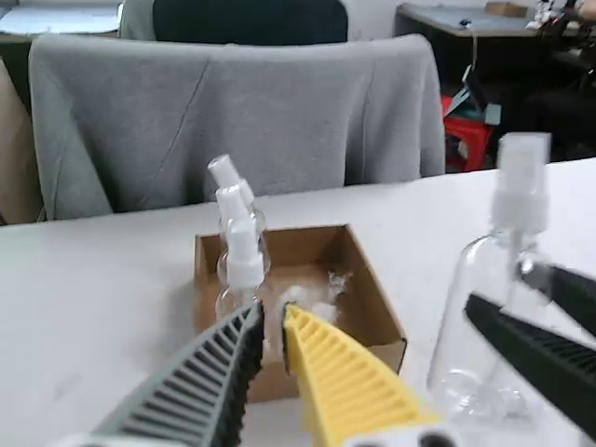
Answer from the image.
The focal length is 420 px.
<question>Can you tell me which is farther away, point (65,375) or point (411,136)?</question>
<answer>Point (411,136).</answer>
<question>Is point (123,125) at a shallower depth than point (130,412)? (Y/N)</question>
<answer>N.</answer>
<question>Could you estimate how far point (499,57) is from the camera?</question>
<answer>229.0 cm.</answer>
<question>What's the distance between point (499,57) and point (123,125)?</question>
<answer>234.7 cm.</answer>
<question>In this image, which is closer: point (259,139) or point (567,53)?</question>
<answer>Point (259,139).</answer>
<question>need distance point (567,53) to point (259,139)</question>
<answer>226.1 cm.</answer>
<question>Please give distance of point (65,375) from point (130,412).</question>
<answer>32.1 cm.</answer>
